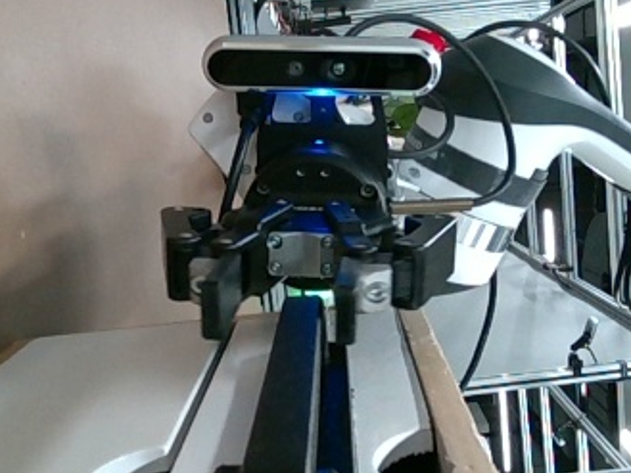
depth of the black bar at pixel column 288, row 414
Use cm. A rough figure will do.
Looks like 17 cm.

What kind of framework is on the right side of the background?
A shiny metal frame

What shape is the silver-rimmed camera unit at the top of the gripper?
It is a long, horizontal bar with rounded ends.

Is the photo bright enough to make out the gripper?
Yes, it's bright enough

Is point column 330, row 123 nearer than 70 cm to the camera or not? Return a boolean.
True

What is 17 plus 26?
43

